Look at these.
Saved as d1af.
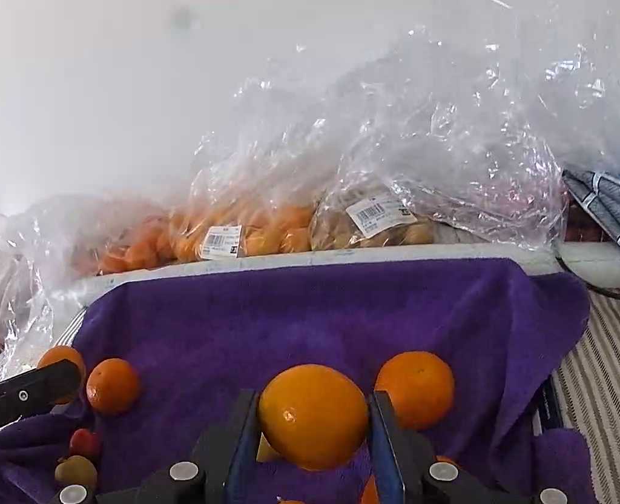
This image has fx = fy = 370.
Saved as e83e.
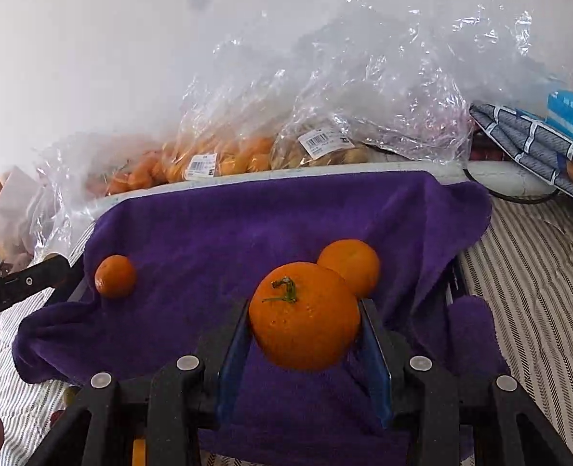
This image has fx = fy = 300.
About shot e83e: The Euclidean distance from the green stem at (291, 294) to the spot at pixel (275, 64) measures 337 millimeters.
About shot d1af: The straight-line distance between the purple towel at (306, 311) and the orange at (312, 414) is 164 millimeters.
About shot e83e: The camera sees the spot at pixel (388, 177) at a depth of 229 millimeters.
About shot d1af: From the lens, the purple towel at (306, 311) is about 262 millimeters away.
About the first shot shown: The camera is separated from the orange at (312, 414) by 98 millimeters.
